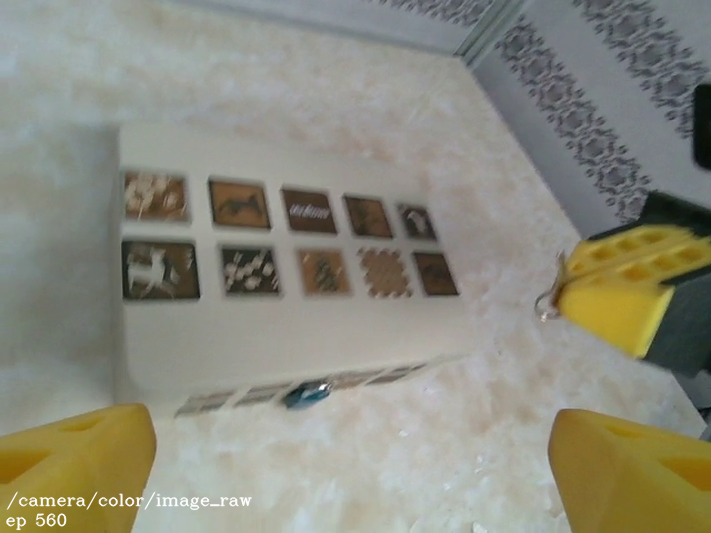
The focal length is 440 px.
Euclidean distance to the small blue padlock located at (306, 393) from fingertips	210 mm
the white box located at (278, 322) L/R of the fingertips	left
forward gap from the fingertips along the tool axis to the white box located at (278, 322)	150 mm
